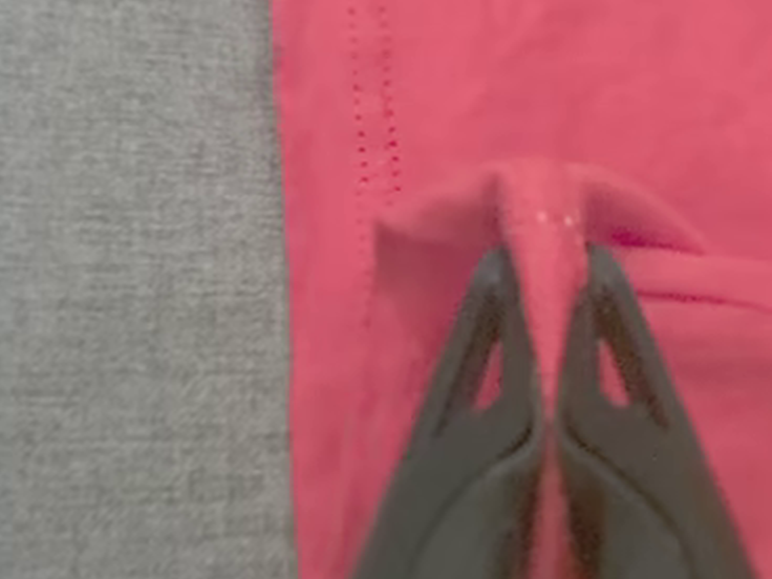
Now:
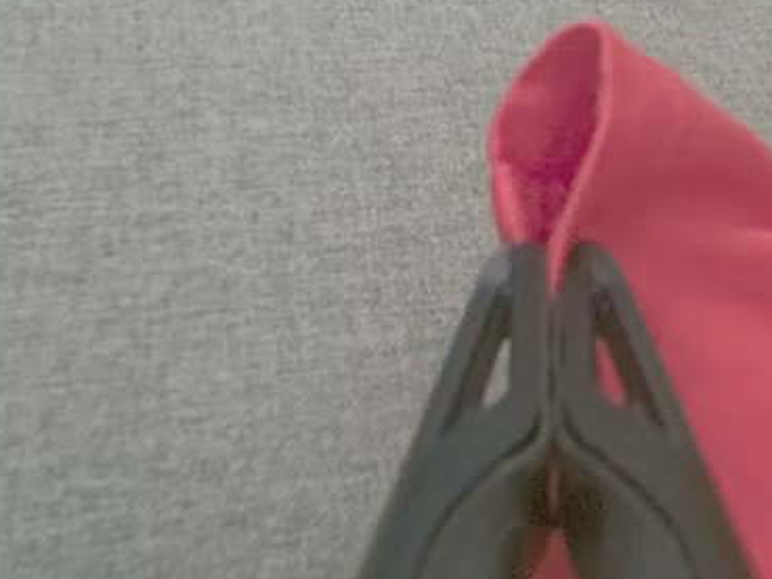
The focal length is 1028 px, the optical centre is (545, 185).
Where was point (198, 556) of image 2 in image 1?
out of view
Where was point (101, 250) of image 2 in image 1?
out of view
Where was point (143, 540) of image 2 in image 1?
out of view
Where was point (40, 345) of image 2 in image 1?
out of view
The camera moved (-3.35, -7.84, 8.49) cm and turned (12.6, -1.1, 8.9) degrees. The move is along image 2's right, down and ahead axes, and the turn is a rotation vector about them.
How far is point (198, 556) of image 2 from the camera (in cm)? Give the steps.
Match in image 1: out of view, so can't triangulate
Depth ~ 11.6 cm
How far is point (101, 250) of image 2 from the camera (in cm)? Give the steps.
Match in image 1: out of view, so can't triangulate
Depth ~ 14.1 cm
